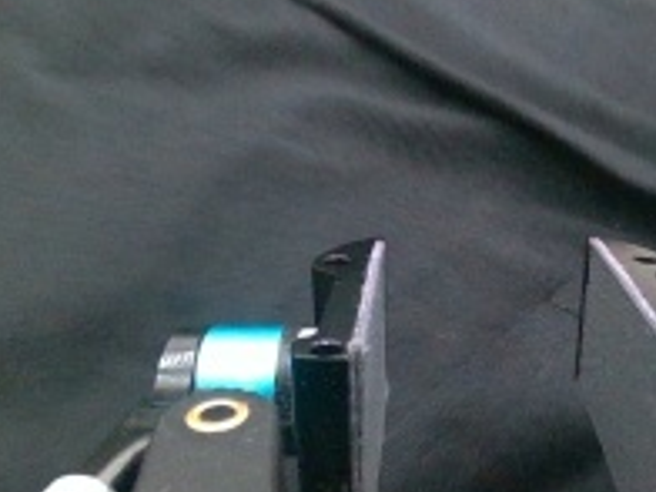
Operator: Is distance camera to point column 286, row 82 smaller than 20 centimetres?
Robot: yes
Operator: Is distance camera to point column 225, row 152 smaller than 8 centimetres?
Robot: no
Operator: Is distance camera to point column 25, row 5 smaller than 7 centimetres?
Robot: no
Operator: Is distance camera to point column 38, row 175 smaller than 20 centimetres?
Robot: yes
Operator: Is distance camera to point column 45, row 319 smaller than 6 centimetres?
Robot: no
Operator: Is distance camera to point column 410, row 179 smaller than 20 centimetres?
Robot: yes
